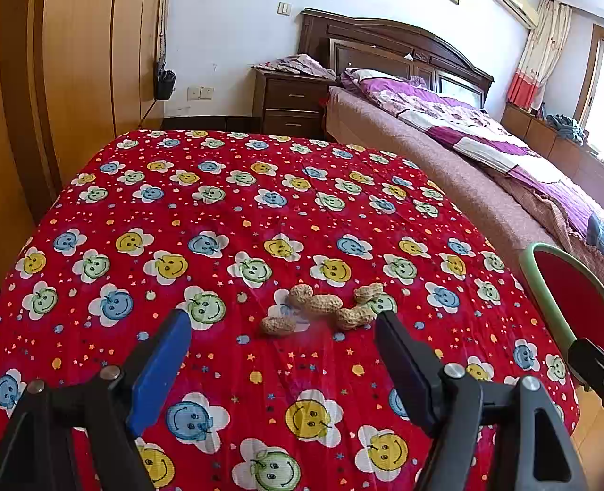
How far from the camera would you say point column 408, row 29 is?
Options: 1.70 meters | 1.09 meters
Answer:
1.70 meters
What distance separates point column 145, row 106 from the camera?
Options: 1.69 meters | 1.07 meters | 2.66 meters | 0.68 meters
Answer:
1.07 meters
Estimate the distance from the camera to point column 331, row 333.
Options: 0.10 meters | 0.21 meters | 0.14 meters
Answer:
0.21 meters
Point column 508, row 116 or point column 426, row 12: which one is nearer the camera?
Options: point column 508, row 116 | point column 426, row 12
Answer:
point column 426, row 12
Depth of point column 198, row 105 from the viewer?
Options: 0.82 meters | 1.19 meters | 1.73 meters | 0.56 meters
Answer:
1.73 meters
